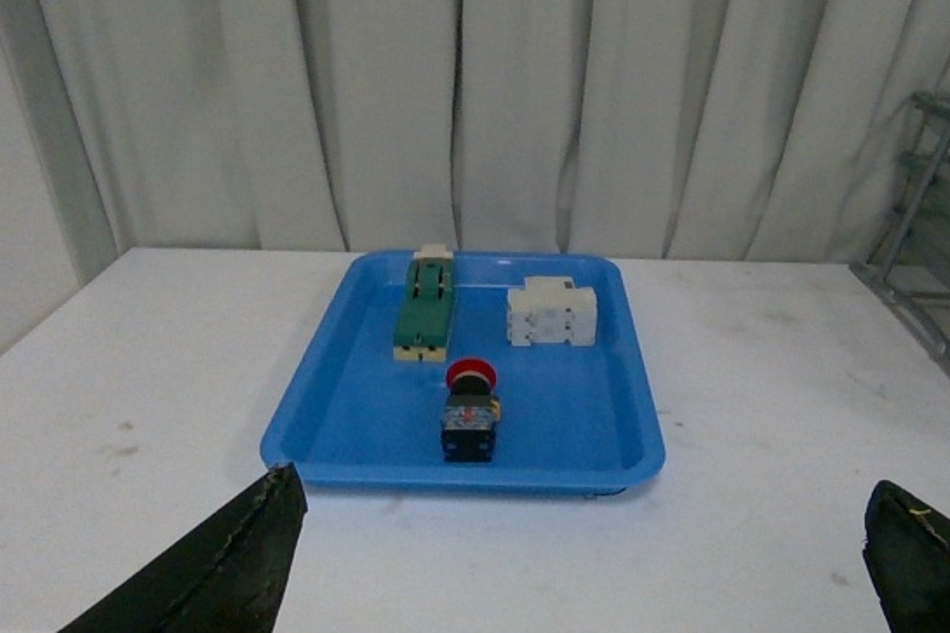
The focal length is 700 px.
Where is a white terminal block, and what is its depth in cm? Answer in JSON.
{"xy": [550, 310], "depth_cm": 59.7}
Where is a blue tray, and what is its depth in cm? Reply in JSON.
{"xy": [357, 418], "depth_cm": 52.7}
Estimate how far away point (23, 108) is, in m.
0.61
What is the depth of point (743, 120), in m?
0.67
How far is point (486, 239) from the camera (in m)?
0.75
